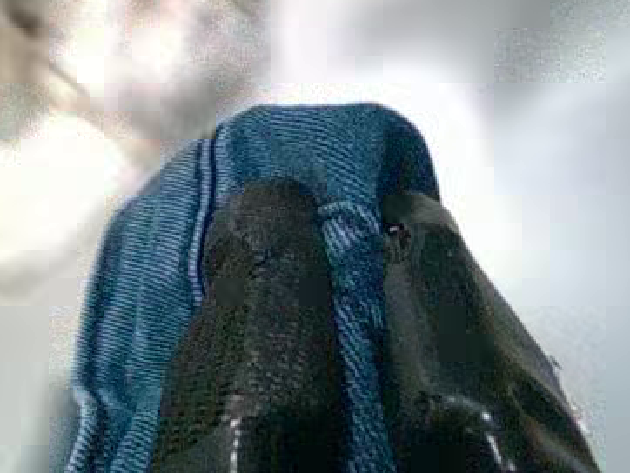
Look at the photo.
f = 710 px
1. What's the distance to the point at (x=453, y=301) from the camera position?
Around 68 mm.
2. So how much further back is the point at (x=140, y=289) than the point at (x=399, y=254), then?
Around 41 mm.
3. Can you tell how far the point at (x=167, y=44) is from the camera?
Around 365 mm.
